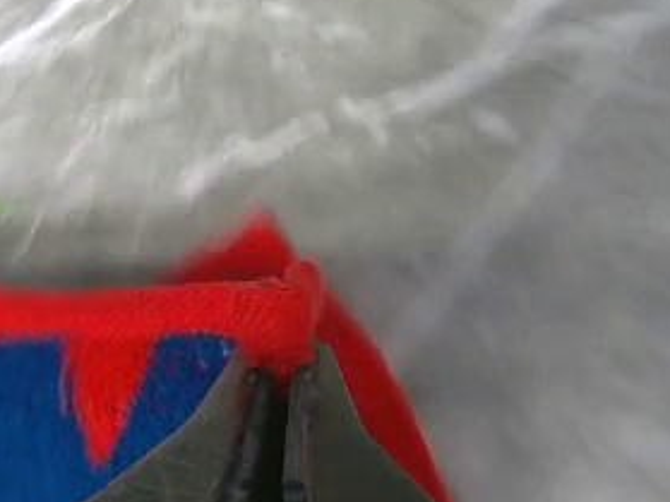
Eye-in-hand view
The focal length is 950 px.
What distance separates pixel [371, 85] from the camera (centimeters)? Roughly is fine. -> 20 centimeters
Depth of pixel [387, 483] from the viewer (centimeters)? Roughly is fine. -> 9 centimeters
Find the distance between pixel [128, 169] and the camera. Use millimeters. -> 199 millimeters
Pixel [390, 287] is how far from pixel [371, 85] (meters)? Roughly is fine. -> 0.04 meters
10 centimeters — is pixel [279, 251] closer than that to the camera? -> No
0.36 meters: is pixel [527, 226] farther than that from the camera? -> No
